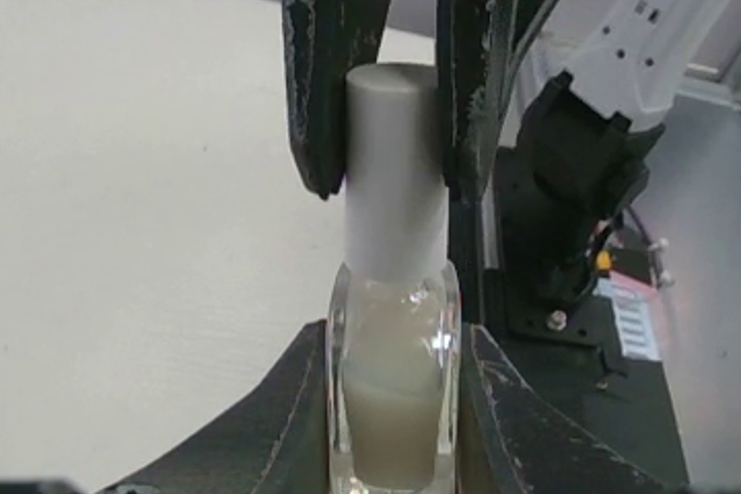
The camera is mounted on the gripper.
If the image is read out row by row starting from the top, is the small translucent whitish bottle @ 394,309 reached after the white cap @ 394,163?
Yes
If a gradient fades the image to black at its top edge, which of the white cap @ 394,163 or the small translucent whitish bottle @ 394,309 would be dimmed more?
The white cap
